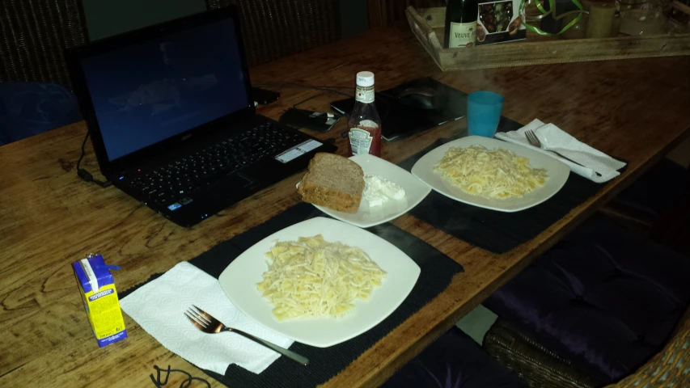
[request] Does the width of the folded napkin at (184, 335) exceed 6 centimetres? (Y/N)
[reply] Y.
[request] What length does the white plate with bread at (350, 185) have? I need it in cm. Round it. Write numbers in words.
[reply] Twenty centimetres.
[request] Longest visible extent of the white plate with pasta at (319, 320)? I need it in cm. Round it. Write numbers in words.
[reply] Twenty-eight centimetres.
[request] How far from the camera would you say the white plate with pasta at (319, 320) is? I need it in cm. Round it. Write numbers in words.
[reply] One hundred thirty centimetres.
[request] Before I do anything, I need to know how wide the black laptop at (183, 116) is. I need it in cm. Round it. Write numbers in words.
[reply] Forty centimetres.
